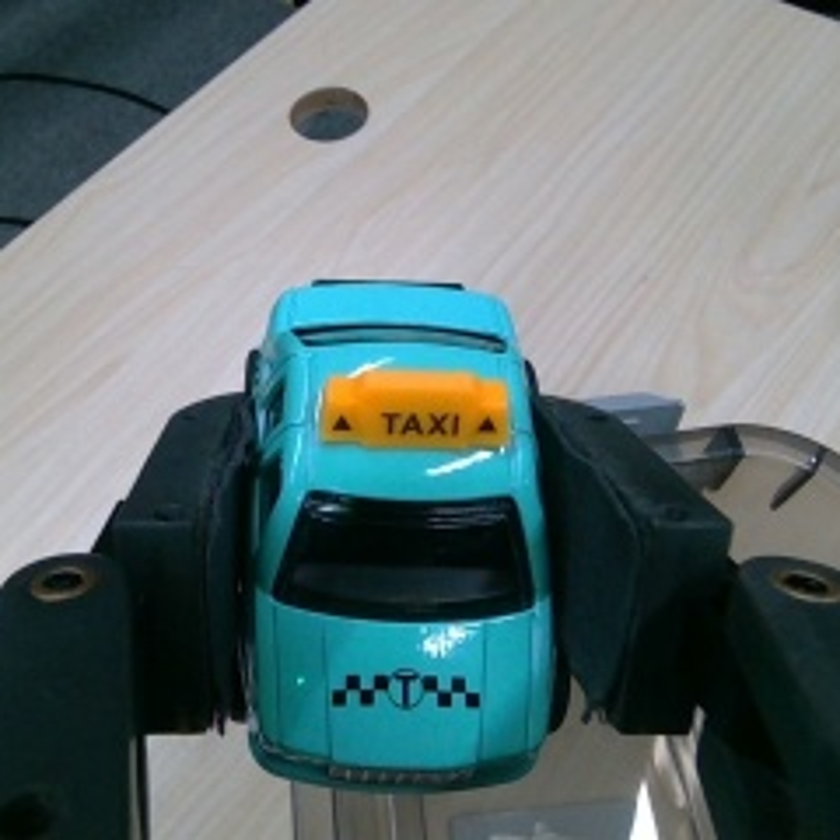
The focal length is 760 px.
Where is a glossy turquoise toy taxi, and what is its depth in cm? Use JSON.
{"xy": [397, 561], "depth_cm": 8.8}
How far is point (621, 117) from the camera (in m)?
0.451
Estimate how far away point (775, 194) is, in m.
0.414
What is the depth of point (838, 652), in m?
0.060
